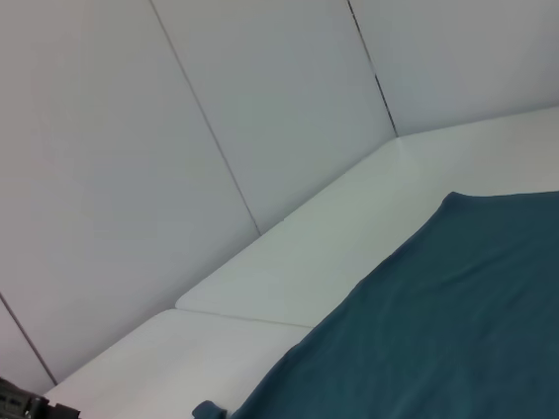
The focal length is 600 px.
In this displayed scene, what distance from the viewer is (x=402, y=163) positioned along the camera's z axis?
102.6 cm

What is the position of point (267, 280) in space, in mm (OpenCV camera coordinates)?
(-16, 96, 810)

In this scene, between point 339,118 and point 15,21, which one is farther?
point 339,118

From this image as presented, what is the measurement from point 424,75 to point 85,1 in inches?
23.30

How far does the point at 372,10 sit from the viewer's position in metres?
1.099

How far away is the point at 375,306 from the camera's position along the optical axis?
60.7cm

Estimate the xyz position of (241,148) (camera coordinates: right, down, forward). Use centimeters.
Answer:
(-6.3, -10.2, 99.9)

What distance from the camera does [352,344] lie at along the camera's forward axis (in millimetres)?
562

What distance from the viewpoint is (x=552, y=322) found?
0.467 metres

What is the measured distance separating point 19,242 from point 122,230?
138 millimetres

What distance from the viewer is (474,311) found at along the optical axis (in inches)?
20.66

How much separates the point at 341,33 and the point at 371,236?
1.615ft

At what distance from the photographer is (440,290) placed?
582 millimetres

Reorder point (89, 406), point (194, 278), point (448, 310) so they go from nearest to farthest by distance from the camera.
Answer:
1. point (448, 310)
2. point (89, 406)
3. point (194, 278)

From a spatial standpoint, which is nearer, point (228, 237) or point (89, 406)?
point (89, 406)

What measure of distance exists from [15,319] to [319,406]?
47.4 cm

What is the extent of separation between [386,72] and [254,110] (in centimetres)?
29.7

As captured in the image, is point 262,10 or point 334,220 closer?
point 334,220

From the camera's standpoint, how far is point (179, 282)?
36.60 inches

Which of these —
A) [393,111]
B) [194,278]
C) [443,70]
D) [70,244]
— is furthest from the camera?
[393,111]

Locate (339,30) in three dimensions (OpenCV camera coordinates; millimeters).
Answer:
(112, -334, 1117)

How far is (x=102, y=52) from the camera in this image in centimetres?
84.8

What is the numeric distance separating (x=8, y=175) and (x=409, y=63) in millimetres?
705
